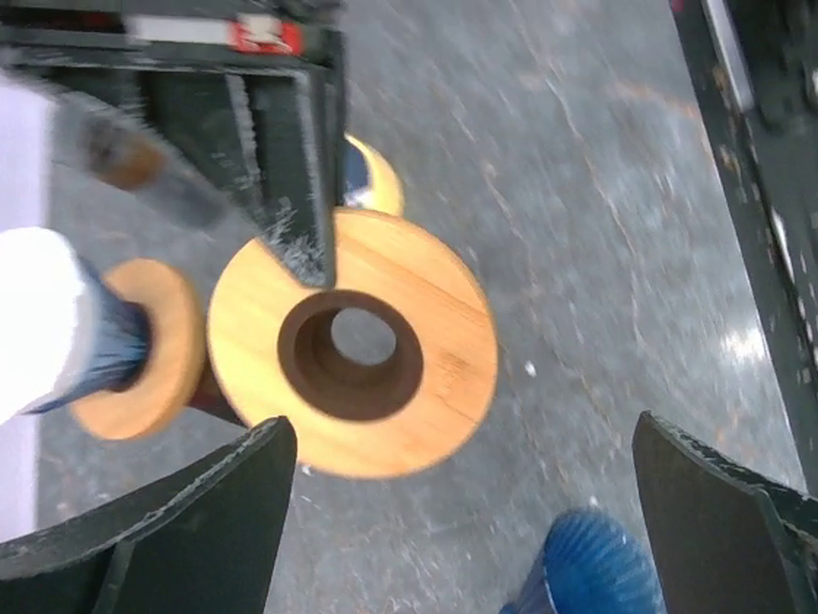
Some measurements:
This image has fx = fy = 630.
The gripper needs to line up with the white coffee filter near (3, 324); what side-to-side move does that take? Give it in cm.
About 25.3 cm left, I think.
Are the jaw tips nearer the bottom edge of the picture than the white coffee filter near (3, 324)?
Yes.
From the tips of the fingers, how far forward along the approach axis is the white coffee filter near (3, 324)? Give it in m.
About 0.148 m along the axis.
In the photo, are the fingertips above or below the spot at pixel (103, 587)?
In the photo, the fingertips are above the spot at pixel (103, 587).
